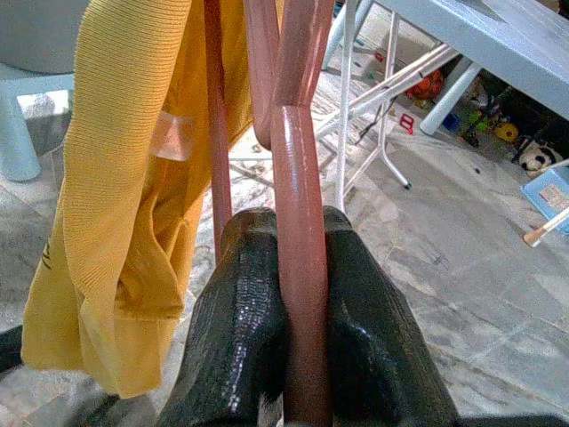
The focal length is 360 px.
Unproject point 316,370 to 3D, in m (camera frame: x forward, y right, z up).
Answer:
(0.061, 0.006, -0.027)

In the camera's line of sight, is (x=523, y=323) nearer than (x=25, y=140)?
No

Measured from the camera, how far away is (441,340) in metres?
1.065

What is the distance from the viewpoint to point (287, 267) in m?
0.063

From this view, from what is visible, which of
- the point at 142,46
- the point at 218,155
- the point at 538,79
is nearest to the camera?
the point at 142,46

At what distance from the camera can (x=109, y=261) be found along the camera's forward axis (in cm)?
16.1

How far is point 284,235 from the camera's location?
0.065 m

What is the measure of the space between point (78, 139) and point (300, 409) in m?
0.114

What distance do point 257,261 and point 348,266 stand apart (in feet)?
0.054

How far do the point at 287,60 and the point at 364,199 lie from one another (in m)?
1.323

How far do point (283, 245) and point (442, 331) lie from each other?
1.187 meters

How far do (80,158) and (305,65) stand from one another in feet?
0.318

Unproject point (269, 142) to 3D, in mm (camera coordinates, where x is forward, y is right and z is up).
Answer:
(77, -3, 14)

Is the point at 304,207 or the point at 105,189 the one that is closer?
the point at 304,207

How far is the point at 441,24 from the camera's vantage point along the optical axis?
57.5cm

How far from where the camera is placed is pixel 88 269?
0.518 ft

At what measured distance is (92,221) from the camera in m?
0.143

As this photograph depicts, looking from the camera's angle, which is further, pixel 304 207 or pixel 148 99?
pixel 148 99

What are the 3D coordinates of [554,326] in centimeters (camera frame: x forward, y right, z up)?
(127.4, 95.9, -42.3)

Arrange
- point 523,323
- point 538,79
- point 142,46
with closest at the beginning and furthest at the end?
point 142,46 < point 538,79 < point 523,323

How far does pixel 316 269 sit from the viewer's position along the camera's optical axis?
63mm

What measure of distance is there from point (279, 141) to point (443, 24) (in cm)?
63.0

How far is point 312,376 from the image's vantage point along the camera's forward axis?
0.061 metres
